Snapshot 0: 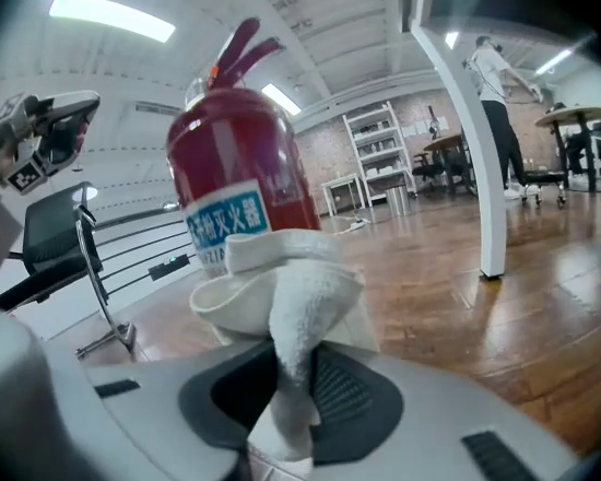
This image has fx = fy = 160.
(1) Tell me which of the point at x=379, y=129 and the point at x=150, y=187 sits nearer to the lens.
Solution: The point at x=379, y=129.
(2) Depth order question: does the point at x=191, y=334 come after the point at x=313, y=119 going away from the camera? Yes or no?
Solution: No.
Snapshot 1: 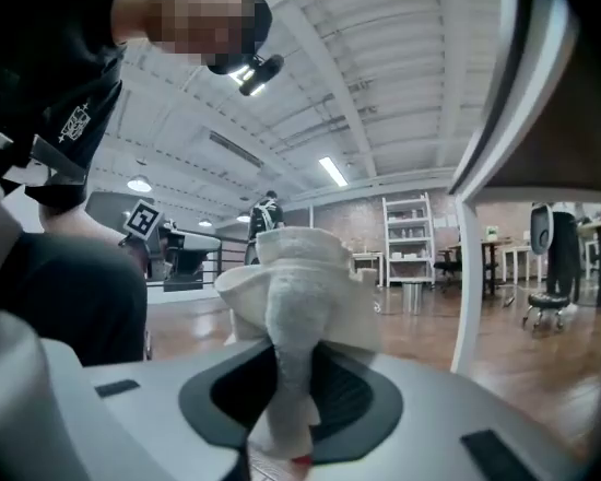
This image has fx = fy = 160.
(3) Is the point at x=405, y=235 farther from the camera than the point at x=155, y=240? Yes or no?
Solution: Yes.
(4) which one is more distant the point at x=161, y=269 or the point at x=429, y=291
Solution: The point at x=429, y=291.
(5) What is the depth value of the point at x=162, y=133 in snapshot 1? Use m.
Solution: 2.40 m.
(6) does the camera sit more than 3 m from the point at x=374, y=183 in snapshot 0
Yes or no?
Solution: Yes.
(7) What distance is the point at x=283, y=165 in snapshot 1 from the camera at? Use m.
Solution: 3.81 m.
